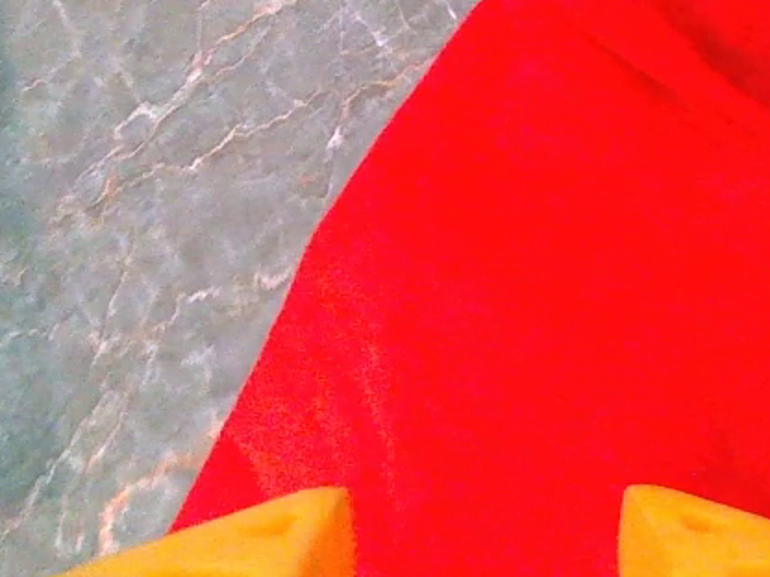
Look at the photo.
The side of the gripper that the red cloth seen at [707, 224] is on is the right.
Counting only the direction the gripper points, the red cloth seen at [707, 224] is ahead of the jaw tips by 0.049m.
